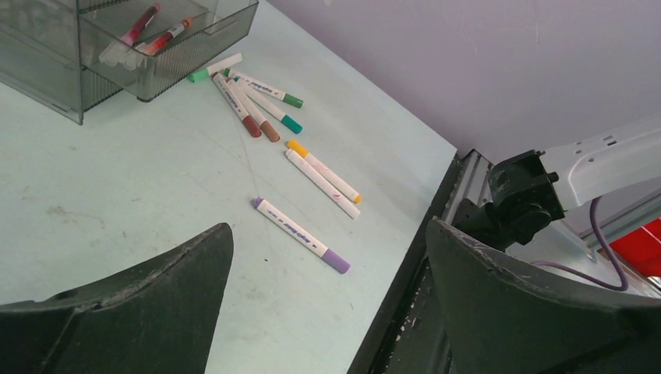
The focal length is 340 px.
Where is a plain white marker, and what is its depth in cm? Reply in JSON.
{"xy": [295, 157], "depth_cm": 43.0}
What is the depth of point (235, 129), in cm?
42.6
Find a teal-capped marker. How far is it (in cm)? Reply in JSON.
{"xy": [230, 73], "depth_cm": 48.7}
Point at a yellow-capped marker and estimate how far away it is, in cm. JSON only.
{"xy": [326, 173], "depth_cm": 43.8}
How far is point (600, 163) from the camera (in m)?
0.353
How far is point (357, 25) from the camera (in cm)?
72.9
